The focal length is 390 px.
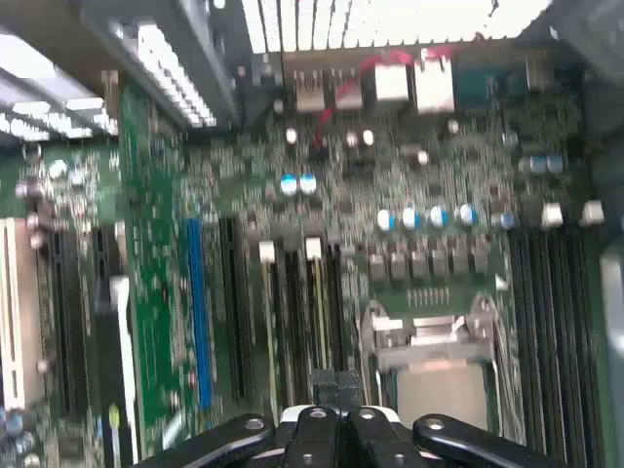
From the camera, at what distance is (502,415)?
7.47 inches

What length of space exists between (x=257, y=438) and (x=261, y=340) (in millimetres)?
97

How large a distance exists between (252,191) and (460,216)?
105mm

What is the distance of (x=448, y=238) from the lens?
0.636ft

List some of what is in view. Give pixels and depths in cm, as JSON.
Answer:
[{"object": "CPU socket", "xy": [434, 341], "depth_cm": 18.8}]

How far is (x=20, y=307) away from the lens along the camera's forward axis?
176mm

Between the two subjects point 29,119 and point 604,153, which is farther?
point 604,153

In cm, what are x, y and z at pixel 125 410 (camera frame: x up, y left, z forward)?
(-5.4, 5.8, 12.0)

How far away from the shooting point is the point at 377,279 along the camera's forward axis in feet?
0.627

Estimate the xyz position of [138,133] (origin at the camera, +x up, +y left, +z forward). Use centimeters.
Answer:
(3.7, 5.9, 13.3)

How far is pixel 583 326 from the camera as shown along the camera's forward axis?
0.638 ft

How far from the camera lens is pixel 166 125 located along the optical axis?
0.521 feet

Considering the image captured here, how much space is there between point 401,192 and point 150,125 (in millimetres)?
119

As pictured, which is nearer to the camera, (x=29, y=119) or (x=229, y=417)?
(x=29, y=119)

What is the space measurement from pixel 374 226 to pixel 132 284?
11.6 centimetres

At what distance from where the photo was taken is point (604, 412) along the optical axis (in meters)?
0.193

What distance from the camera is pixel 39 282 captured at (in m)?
0.185

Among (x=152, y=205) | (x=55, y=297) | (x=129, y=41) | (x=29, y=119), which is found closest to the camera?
(x=129, y=41)
